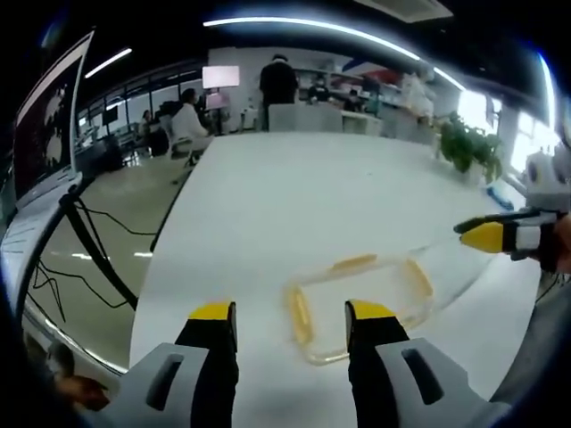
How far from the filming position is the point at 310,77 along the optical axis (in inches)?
157.09

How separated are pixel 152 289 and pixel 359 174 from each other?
21.27 inches

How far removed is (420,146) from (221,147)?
1286 mm

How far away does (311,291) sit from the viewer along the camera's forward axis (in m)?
0.21

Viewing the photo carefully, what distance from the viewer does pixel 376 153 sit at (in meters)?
0.71

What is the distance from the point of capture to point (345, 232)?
30.0 cm

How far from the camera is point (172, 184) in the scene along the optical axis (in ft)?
7.50

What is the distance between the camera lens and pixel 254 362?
0.14 metres

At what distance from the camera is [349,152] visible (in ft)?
2.26

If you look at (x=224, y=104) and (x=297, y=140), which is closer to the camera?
(x=297, y=140)

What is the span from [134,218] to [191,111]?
142.3 cm

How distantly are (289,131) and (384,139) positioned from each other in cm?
60.6

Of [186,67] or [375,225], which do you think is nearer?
[375,225]

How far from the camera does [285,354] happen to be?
0.483 ft

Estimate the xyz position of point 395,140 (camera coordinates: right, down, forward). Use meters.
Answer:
(0.710, -0.496, 1.070)

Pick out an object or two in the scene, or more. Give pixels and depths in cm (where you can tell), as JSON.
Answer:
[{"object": "potted plant", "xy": [464, 147]}, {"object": "white table", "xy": [294, 196], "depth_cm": 38.8}, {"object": "stand", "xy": [93, 247]}, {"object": "clear plastic food container", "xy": [359, 292]}, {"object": "clear lid", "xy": [457, 257]}]

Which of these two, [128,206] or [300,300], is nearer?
[300,300]

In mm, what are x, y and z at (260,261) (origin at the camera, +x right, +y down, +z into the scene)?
(-40, 65, 247)
